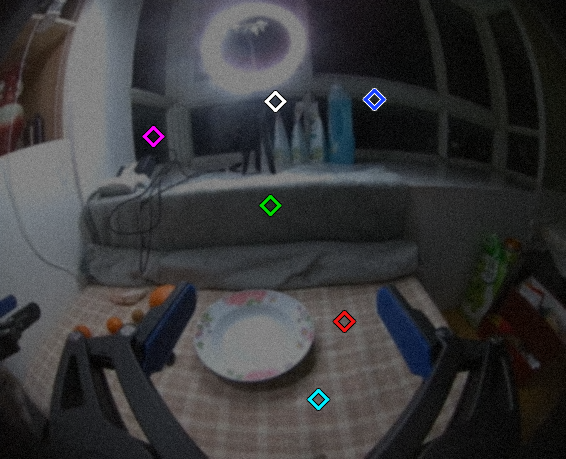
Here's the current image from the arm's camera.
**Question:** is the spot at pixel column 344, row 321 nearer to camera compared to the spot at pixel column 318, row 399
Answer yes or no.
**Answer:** no

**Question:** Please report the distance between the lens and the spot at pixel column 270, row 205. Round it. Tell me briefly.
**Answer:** It's about 0.42 metres away.

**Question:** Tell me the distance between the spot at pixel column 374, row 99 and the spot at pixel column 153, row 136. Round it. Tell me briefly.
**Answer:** Around 1.21 metres.

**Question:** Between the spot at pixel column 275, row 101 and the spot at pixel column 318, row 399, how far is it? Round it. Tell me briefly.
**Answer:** About 1.19 metres.

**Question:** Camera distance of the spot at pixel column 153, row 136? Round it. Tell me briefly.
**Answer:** Roughly 0.90 metres from the viewpoint.

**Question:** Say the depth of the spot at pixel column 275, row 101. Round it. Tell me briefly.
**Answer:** The spot at pixel column 275, row 101 sits about 1.02 metres away.

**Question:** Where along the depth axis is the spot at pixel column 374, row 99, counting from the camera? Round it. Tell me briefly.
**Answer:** It's 1.00 metres away.

